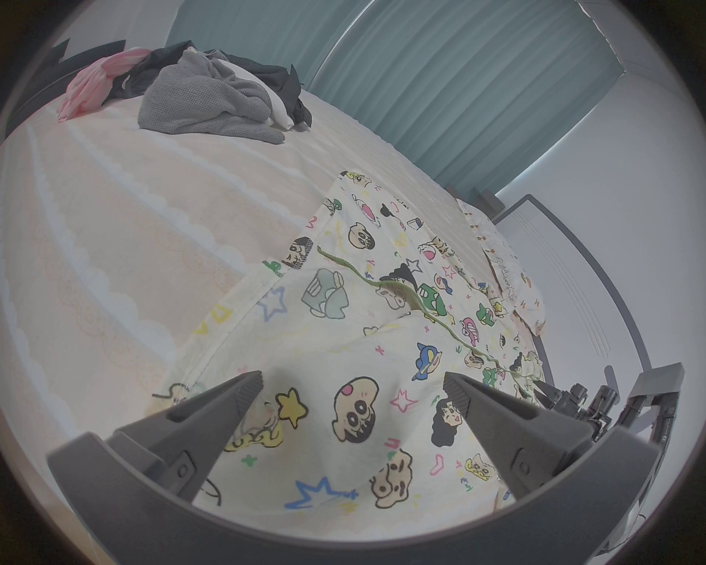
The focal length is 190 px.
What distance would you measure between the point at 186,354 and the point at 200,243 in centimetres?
8.1

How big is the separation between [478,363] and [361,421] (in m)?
0.210

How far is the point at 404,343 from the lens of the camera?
6.48 inches

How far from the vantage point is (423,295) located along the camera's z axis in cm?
22.7

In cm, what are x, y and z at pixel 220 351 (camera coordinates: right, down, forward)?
(-7.5, 4.0, 9.2)

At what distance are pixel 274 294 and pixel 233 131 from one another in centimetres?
26.4

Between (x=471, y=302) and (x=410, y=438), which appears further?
(x=471, y=302)

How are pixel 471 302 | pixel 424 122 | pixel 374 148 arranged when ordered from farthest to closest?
1. pixel 424 122
2. pixel 374 148
3. pixel 471 302

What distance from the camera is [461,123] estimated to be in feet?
3.162

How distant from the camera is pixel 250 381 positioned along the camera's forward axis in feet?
0.261

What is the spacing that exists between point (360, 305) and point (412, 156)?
58.32 inches

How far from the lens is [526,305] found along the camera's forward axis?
540 millimetres

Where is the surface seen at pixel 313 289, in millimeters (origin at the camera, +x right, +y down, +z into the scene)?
(-31, 5, 152)

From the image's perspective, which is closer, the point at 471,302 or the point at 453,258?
the point at 471,302

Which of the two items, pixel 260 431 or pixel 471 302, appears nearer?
pixel 260 431

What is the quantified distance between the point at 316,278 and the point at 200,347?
98 mm

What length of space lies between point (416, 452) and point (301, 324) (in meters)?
0.138

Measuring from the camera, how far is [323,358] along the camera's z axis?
0.124 meters

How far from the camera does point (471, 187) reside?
4.429 feet

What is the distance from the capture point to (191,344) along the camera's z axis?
84 millimetres

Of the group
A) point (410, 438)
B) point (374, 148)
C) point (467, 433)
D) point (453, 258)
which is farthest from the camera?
point (374, 148)

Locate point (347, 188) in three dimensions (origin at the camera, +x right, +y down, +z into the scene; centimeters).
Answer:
(-0.6, -14.2, 27.2)

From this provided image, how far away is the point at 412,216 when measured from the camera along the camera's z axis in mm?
339
